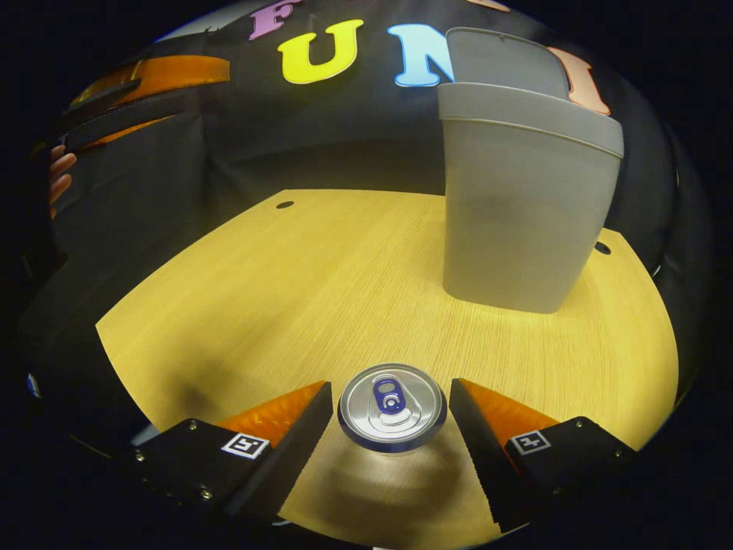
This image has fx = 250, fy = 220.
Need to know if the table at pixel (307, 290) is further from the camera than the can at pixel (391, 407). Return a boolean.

True

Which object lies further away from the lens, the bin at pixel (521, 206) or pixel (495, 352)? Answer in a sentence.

Pixel (495, 352) is further away.

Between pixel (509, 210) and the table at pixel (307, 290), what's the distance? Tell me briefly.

27.7 cm or so.

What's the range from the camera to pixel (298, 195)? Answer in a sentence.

It's roughly 70.0 cm from the lens.

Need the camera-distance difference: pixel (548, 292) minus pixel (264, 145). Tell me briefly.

Roughly -44.0 cm.

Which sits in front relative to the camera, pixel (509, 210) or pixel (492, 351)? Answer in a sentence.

The nearer one is pixel (509, 210).

